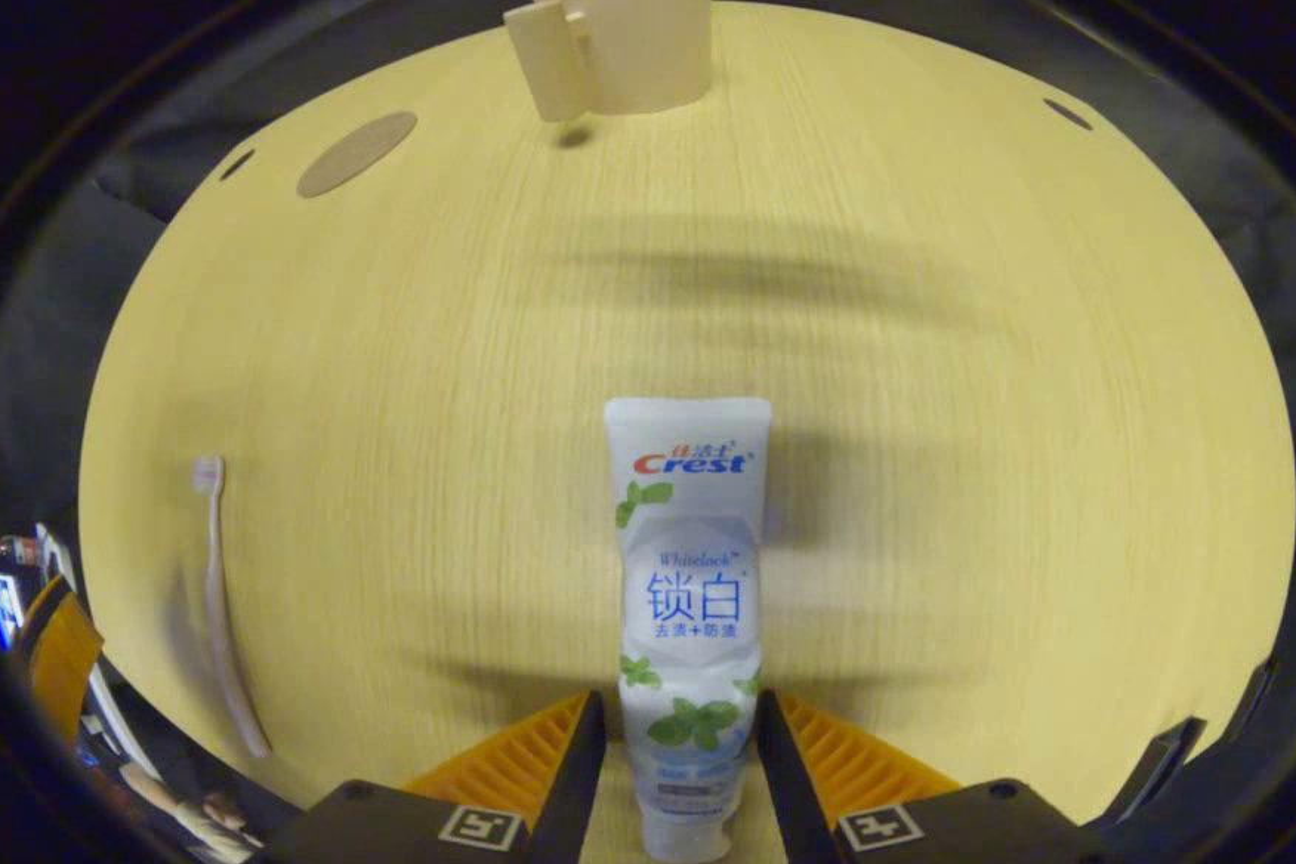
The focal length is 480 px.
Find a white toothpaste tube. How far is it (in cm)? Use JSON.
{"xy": [690, 589], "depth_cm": 11.2}
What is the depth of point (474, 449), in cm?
14.3
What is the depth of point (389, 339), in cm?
14.8
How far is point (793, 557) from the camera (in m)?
0.135
